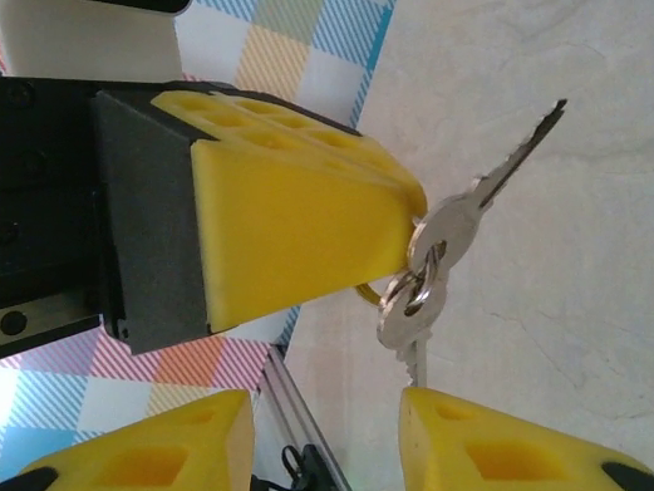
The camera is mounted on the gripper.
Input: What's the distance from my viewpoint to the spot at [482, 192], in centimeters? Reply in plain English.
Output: I'd estimate 9.0 cm.
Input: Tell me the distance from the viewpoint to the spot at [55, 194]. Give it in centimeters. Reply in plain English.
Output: Close to 11.3 cm.
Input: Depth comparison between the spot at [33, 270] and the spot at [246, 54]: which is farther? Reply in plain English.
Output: My answer is the spot at [246, 54].
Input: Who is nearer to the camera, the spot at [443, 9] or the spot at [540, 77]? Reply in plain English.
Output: Closer: the spot at [540, 77]
